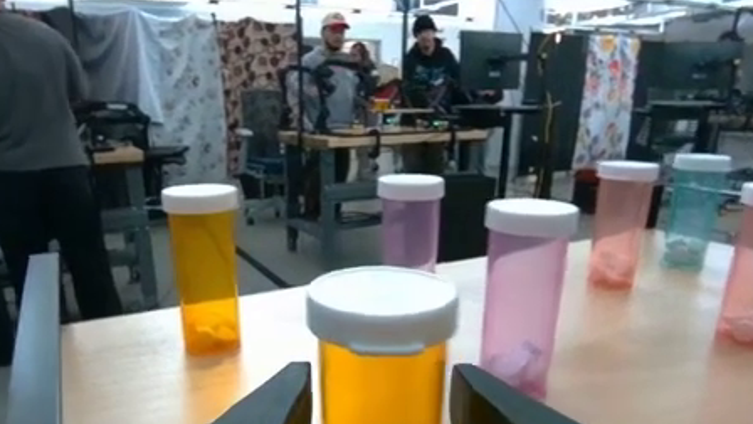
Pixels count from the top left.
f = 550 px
1. Is the white-capped pink bottle at pixel (410, 192) to the left or right of the pink medicine bottle at pixel (627, 179) in the image?
left
2. Would going 0.21 m forward leave the gripper's fingertips short of the white-capped pink bottle at pixel (410, 192)? Write 1 for yes and 0 for no.
0
3. Which vertical direction in the image should the gripper move in to avoid contact with the white-capped pink bottle at pixel (410, 192)?
down
4. Should the gripper go up or down in the frame to approach the pink medicine bottle at pixel (627, 179)?
up
